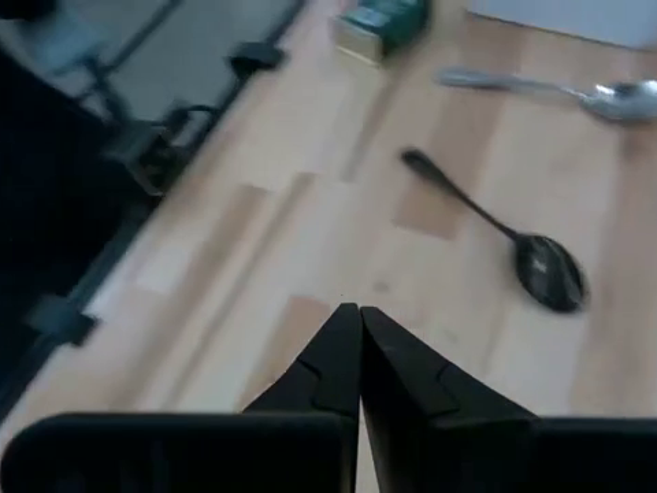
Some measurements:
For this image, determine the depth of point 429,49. About 419 mm
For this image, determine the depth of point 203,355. About 292 mm
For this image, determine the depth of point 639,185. About 310 mm
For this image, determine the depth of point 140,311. About 318 mm
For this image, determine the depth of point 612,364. About 252 mm
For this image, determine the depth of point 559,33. About 404 mm
